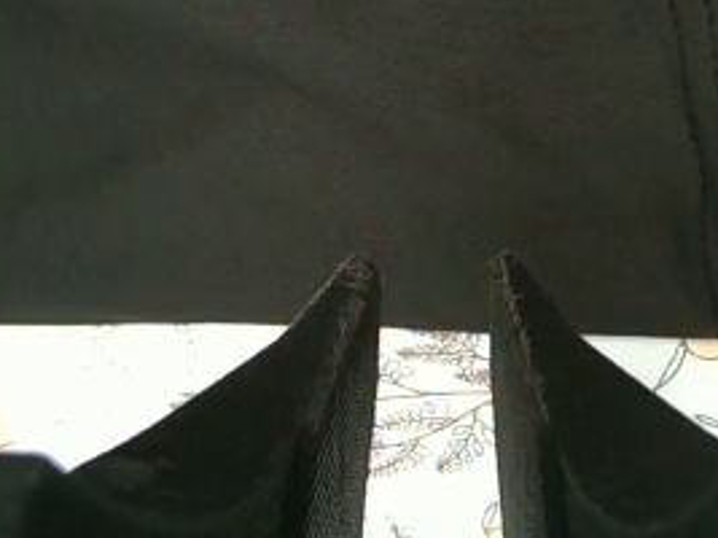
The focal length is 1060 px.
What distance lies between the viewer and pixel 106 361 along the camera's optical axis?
0.840ft

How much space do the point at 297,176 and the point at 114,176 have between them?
44 millimetres

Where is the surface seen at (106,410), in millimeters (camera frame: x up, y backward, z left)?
(-33, -260, 59)

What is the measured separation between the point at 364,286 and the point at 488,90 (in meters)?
0.082

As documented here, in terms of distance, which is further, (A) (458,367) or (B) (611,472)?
(A) (458,367)

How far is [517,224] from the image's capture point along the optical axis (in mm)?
209

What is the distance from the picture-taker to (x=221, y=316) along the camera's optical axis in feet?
0.788

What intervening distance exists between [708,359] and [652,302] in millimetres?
16

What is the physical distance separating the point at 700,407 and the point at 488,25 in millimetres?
87

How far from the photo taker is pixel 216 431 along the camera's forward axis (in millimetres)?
89

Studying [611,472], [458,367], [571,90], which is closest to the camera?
[611,472]

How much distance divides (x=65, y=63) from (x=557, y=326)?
15.5 cm

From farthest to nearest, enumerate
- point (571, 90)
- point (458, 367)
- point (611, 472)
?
point (458, 367) → point (571, 90) → point (611, 472)

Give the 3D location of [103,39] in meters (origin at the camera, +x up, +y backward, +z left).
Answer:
(0.050, -0.228, 0.055)

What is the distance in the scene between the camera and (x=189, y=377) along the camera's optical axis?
0.249 meters

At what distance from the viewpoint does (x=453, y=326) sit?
221mm

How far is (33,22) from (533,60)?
11.1 cm

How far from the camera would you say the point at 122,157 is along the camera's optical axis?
23.6cm

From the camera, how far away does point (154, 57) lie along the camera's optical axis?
22.6cm

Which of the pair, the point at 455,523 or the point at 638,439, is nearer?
the point at 638,439

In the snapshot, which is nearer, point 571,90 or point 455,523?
point 571,90

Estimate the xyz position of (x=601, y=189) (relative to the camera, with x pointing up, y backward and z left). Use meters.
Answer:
(0.015, -0.201, -0.047)

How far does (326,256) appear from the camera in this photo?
0.226 meters
